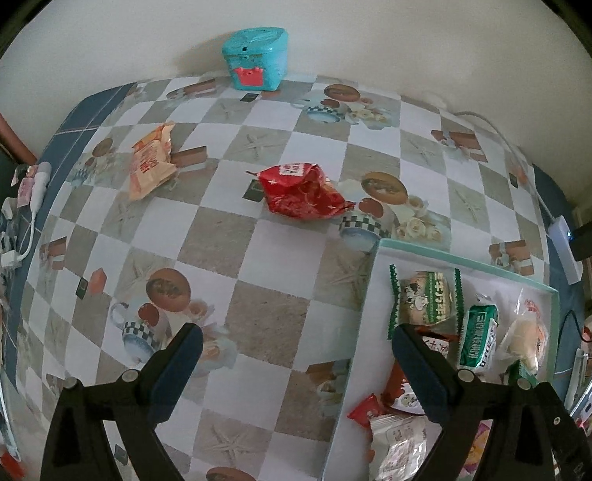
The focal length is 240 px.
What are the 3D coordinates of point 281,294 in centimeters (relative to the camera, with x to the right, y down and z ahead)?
(-1.3, 4.6, 20.2)

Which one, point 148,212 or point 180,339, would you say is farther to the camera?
point 148,212

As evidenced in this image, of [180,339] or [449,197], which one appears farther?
[449,197]

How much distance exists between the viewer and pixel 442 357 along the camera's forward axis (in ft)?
0.234

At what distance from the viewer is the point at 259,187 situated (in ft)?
0.794

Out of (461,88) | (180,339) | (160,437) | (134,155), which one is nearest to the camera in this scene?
(180,339)

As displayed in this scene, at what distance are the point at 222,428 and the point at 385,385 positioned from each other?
0.488 ft

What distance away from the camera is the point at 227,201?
0.236 m

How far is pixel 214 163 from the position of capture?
25.5 cm

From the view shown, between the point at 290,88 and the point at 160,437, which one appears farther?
the point at 290,88

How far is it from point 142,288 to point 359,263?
21.5 cm

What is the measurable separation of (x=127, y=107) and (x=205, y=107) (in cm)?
19.9

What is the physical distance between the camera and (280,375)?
176mm

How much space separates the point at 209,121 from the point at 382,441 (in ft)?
1.325

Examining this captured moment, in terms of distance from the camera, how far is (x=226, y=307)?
7.78 inches

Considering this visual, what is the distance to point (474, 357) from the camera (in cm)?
13.6

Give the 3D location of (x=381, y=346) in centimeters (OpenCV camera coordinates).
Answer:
(7.4, 8.9, 18.0)

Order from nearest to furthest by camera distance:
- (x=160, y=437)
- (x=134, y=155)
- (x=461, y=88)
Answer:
(x=160, y=437), (x=134, y=155), (x=461, y=88)

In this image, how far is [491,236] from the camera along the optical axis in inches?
8.75

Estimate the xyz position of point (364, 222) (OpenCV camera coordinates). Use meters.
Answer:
(0.067, -0.018, 0.227)

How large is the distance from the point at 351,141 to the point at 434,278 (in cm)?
18.2

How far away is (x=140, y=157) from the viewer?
0.715ft

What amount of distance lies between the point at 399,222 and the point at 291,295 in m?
0.129
